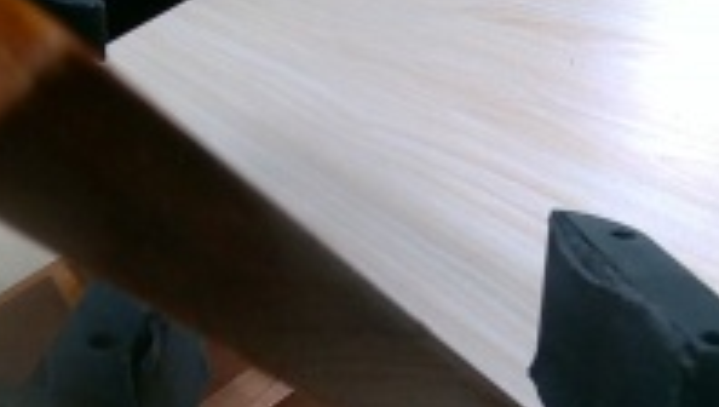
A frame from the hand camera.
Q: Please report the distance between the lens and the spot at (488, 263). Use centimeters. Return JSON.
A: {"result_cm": 34.5}
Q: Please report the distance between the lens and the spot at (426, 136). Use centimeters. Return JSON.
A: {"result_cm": 42.6}
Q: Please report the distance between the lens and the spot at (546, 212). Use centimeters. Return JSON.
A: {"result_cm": 36.2}
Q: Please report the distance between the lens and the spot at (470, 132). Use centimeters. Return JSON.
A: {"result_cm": 42.1}
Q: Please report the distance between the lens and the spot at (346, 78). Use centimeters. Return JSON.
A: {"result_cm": 49.2}
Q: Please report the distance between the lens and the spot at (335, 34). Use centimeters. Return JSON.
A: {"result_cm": 54.1}
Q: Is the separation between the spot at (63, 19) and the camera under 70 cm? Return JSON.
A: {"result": true}
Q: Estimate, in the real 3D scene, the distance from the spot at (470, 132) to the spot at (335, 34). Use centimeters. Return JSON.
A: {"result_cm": 16.1}
